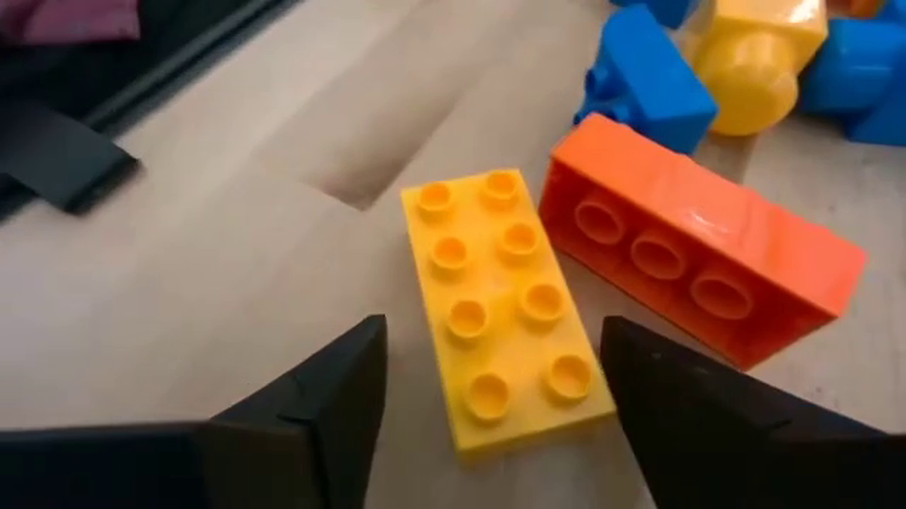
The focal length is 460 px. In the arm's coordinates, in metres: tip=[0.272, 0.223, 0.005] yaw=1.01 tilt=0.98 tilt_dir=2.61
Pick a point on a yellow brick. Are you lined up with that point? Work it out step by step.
Yellow brick: at (506, 310)
Where the gripper would land, going straight down: (500, 334)
Offset right in the picture ≈ 0.001 m
Offset up in the picture ≈ 0.001 m
Picture right, in the arm's axes = (cos(yaw), sin(yaw)) = (cos(1.01), sin(1.01)) = (0.532, 0.847)
Picture up, in the arm's axes = (-sin(yaw), cos(yaw)) = (-0.847, 0.532)
Move = offset right · picture right + offset up · picture up = 0.001 · (0.532, 0.847) + 0.001 · (-0.847, 0.532) = (0.000, 0.001) m
Goal = tip + move = (0.272, 0.223) + (0.000, 0.001) = (0.272, 0.224) m
Length of the move = √(0.000² + 0.001²) = 0.001 m
Lined up (within 0.02 m)? 0.001 < 0.02, so yes
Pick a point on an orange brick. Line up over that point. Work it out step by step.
Orange brick: at (701, 255)
Where the gripper would land, going straight down: (500, 334)
Offset right in the picture ≈ 0.043 m
Offset up in the picture ≈ 0.009 m
Picture right, in the arm's axes = (cos(yaw), sin(yaw)) = (cos(1.01), sin(1.01)) = (0.532, 0.847)
Picture up, in the arm's axes = (-sin(yaw), cos(yaw)) = (-0.847, 0.532)
Move = offset right · picture right + offset up · picture up = 0.043 · (0.532, 0.847) + 0.009 · (-0.847, 0.532) = (0.015, 0.041) m
Goal = tip + move = (0.272, 0.223) + (0.015, 0.041) = (0.287, 0.264) m
Length of the move = √(0.015² + 0.041²) = 0.044 m
Lined up before the move (within 0.02 m)? 0.044 ≥ 0.02, so no
